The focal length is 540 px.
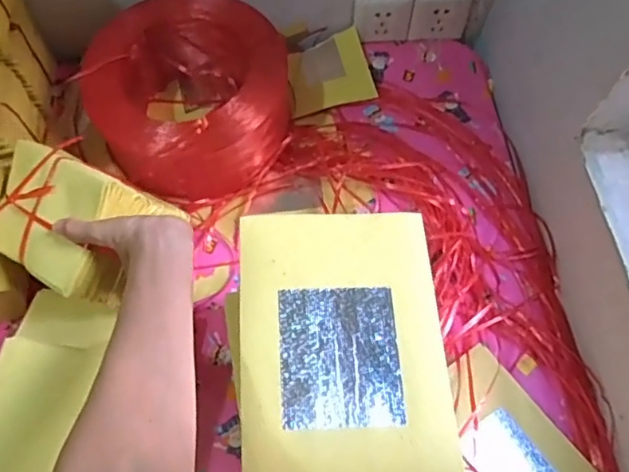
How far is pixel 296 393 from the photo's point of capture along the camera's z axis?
41.8 centimetres

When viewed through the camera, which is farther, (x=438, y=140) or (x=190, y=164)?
(x=438, y=140)

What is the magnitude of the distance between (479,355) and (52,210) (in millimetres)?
491

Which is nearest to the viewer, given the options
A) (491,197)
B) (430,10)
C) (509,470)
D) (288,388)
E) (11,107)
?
(288,388)

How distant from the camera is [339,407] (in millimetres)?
414

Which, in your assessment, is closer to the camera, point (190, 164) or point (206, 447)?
point (206, 447)

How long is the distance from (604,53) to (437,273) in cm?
30.2

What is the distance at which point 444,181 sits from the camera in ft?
2.482

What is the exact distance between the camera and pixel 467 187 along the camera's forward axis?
748mm

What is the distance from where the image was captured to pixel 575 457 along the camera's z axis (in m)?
0.583

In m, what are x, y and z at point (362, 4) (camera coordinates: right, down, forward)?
(0.072, -0.349, 0.807)

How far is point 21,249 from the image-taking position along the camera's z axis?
1.788ft

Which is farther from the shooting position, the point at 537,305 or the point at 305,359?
the point at 537,305

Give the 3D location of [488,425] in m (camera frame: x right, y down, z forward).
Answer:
(0.182, 0.198, 0.585)

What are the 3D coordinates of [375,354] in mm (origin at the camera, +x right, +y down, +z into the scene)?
(48, 92, 431)

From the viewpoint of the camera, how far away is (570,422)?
615mm

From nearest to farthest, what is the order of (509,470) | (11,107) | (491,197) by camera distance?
1. (509,470)
2. (11,107)
3. (491,197)

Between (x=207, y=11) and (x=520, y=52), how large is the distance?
0.419 meters

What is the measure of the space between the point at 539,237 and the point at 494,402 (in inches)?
9.13

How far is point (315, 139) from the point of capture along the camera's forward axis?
0.762 metres

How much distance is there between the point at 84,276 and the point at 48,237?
0.054 m

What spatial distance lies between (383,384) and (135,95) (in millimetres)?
554

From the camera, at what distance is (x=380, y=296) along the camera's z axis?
17.65 inches
